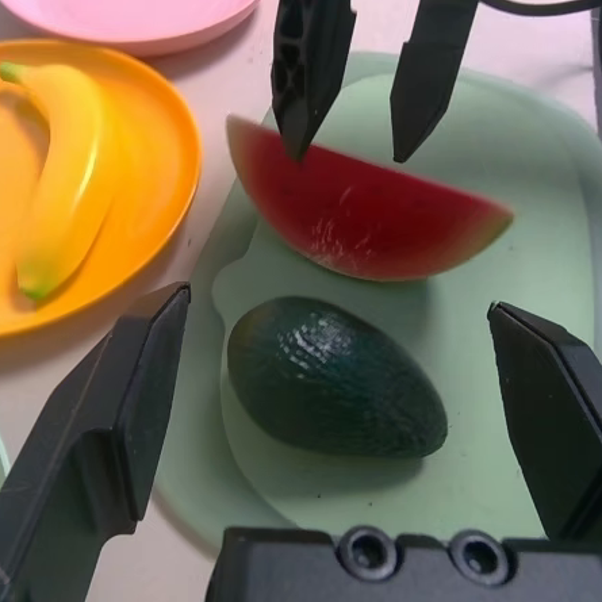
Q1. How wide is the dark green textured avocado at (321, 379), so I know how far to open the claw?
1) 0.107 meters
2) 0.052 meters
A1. 2) 0.052 meters

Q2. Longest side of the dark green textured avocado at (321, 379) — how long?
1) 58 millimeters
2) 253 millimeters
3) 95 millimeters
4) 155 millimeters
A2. 3) 95 millimeters

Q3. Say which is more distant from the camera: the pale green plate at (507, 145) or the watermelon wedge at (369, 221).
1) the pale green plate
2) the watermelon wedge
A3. 1) the pale green plate

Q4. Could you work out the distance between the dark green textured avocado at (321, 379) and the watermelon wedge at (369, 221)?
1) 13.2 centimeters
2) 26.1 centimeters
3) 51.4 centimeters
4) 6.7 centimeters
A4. 4) 6.7 centimeters

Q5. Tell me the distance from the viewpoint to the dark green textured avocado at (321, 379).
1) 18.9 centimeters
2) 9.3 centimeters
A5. 1) 18.9 centimeters

